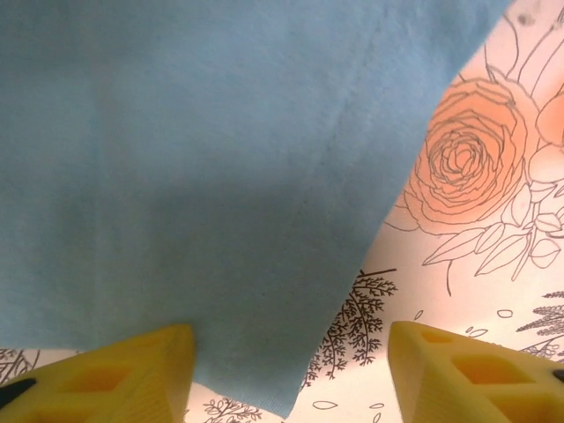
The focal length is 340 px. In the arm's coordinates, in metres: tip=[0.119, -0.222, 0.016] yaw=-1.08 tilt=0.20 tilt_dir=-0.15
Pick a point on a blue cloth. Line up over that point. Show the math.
Blue cloth: pixel (208, 156)
Spot straight below the gripper: (288, 324)
Offset right in the image ~ -0.018 m
Offset up in the image ~ 0.048 m
Image right, in the arm's axes = (cos(yaw), sin(yaw)) = (cos(-1.08), sin(-1.08)) = (0.471, -0.882)
Image up, in the arm's axes = (-sin(yaw), cos(yaw)) = (0.882, 0.471)
Move = offset right * image right + offset up * image up = -0.018 * (0.471, -0.882) + 0.048 * (0.882, 0.471) = (0.034, 0.038) m
Goal = tip + move = (0.119, -0.222) + (0.034, 0.038) = (0.153, -0.184) m
Length of the move = sqrt(0.034**2 + 0.038**2) = 0.051 m
Lined up before moving (within 0.02 m)? 0.051 >= 0.02, so no
